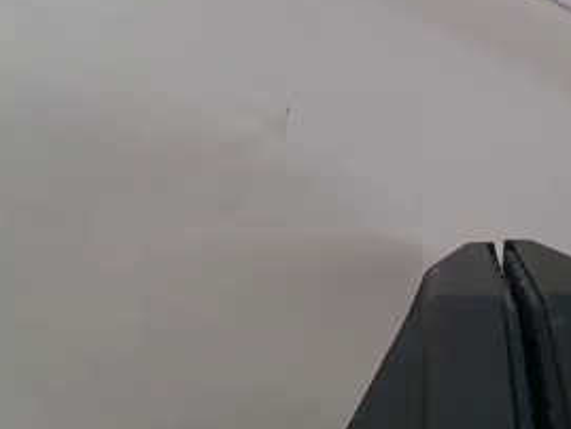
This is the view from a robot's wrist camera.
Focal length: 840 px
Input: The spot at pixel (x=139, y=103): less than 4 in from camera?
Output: nope
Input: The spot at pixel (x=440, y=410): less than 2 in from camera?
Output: nope
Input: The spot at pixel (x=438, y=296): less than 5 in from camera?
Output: yep
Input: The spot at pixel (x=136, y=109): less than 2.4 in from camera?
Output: nope
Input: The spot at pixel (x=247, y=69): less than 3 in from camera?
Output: nope
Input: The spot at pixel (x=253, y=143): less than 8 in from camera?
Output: yep
